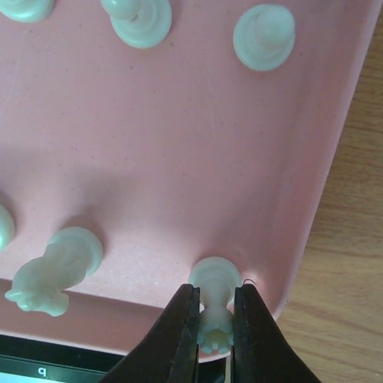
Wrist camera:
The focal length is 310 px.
Q1. Estimate how far from the lens the pink tray @ [158, 144] is. (in centimetres) Leave out the unit.
A1. 9.5

Q2. How far is pixel [138, 153] from me, looking through this camera? (in centimetres) Leave out the unit.
A2. 9.6

Q3. How far off is pixel [50, 185] from whoever took this picture? (in centimetres) Leave out the unit.
A3. 10.2

Q4. Does pixel [377, 325] fall at a range of less than 4.6 cm from the camera?
A4. No

Q5. How far into the scene is pixel [152, 116], counting from the camera? (in centimetres) Leave out the unit.
A5. 9.2

Q6. Measured from the camera, is pixel [351, 205] farther than pixel [155, 17]?
A6. Yes

Q7. Estimate the distance from the camera to pixel [146, 242]. (in centimetres) Leave out the unit.
A7. 10.6

